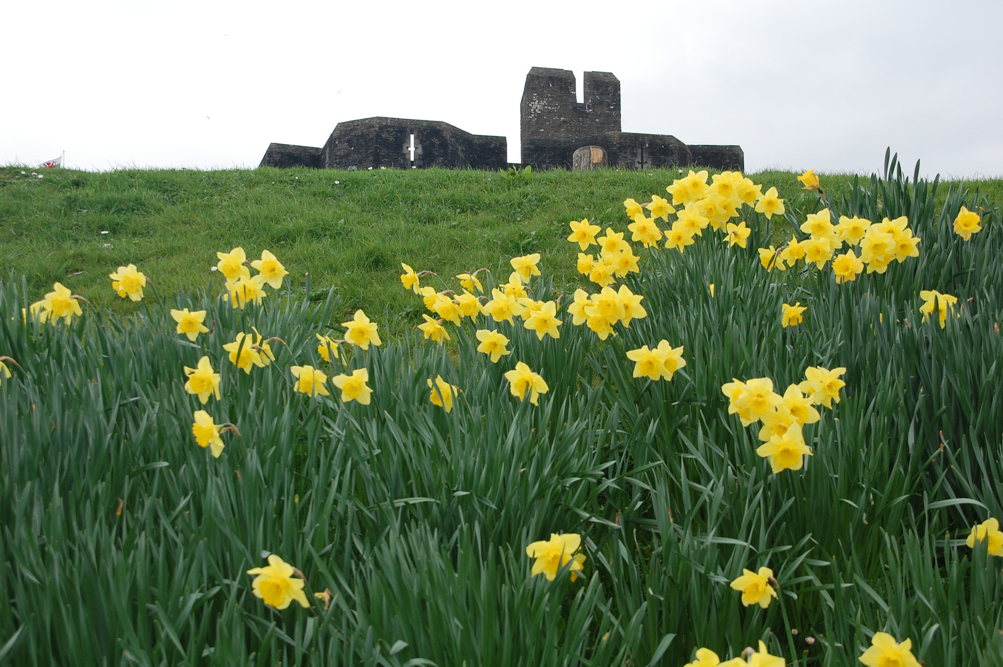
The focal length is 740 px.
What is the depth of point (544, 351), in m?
1.164
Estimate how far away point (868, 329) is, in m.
1.142
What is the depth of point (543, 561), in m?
0.949
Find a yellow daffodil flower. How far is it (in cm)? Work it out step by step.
Position in the image: (278, 584)
Edges: (252, 568), (308, 606)
Apparent size = √((308 − 252)² + (606 − 568)²) = 68 px
Physical size ≈ 8.5 cm
Depth = focal length × physical size ÷ apparent size = 740 × 8.5 ÷ 68 = 92.5 cm
